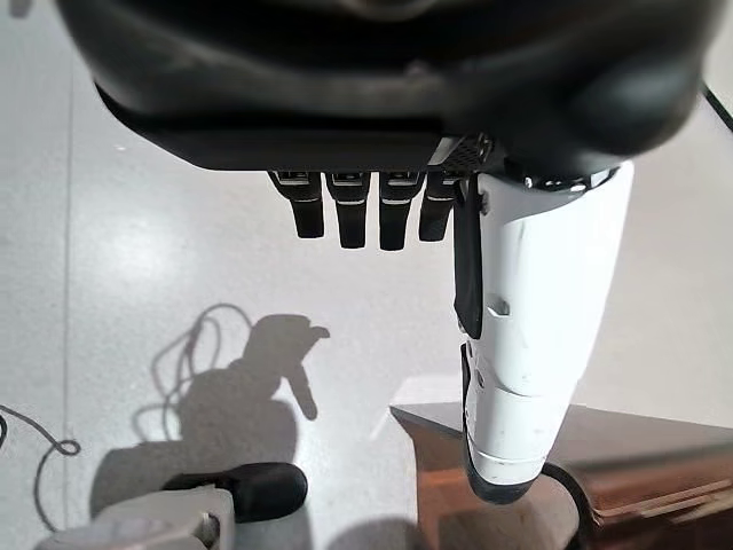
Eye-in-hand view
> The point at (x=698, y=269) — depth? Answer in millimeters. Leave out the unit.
932
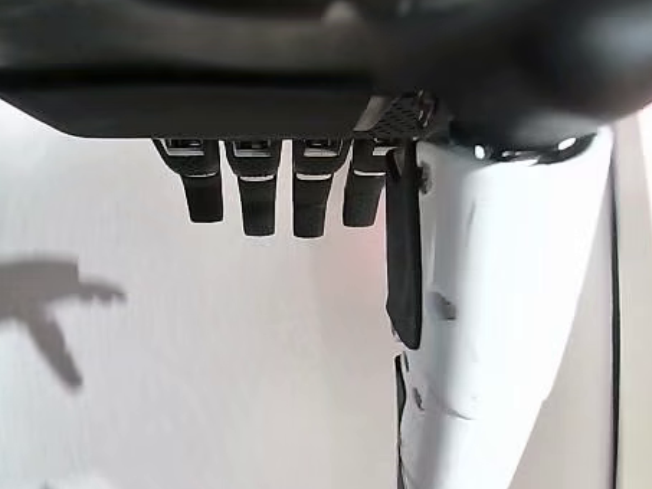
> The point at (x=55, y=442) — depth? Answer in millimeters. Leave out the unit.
517
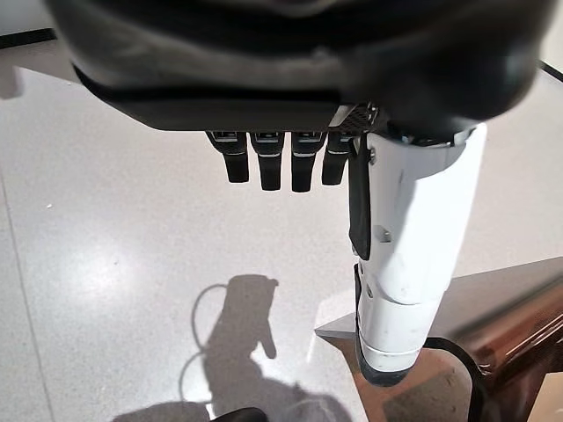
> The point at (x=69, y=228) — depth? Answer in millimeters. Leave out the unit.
623
